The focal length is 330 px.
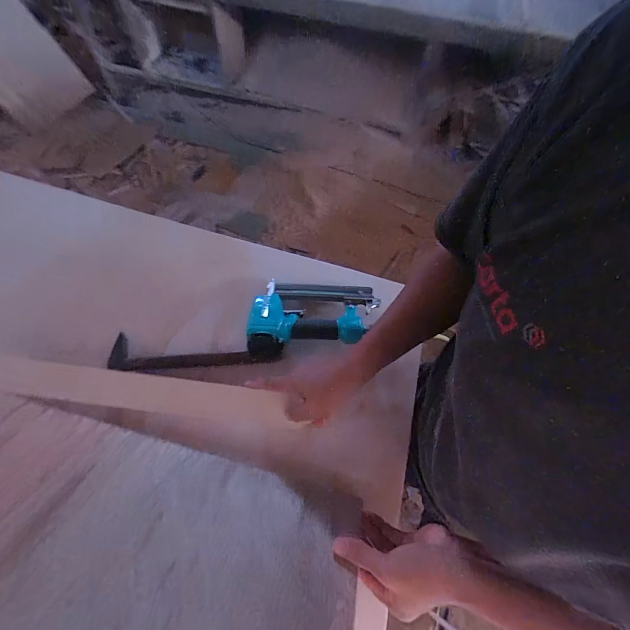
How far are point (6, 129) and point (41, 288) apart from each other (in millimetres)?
222

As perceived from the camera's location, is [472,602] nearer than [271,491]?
Yes

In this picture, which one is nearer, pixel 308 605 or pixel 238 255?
pixel 308 605

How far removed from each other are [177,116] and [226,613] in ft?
1.78

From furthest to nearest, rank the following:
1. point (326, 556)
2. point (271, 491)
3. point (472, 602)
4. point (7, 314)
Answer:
1. point (7, 314)
2. point (271, 491)
3. point (326, 556)
4. point (472, 602)

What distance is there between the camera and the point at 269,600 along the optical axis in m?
0.33

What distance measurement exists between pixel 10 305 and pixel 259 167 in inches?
17.09

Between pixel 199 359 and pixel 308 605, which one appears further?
pixel 199 359

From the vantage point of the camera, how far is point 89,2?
0.921 feet

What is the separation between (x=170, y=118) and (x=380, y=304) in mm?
422

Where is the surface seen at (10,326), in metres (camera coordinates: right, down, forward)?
(-0.467, 0.018, 0.501)

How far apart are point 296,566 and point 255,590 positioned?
0.154 ft

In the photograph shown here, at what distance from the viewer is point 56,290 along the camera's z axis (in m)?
0.52

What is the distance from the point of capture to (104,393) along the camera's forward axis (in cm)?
49.4

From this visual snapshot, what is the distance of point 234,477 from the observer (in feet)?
1.43

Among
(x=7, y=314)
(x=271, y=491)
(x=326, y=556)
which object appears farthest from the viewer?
(x=7, y=314)

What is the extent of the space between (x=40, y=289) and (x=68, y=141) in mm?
232

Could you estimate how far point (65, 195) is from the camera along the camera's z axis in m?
0.49

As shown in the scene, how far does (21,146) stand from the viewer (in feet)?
1.41

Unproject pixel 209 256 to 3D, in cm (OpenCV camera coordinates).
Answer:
(-20.1, -11.0, 61.7)

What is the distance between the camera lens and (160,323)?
0.58 metres

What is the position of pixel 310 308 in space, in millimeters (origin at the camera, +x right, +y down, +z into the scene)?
(-9, -12, 591)

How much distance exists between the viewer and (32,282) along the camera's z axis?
50.6cm
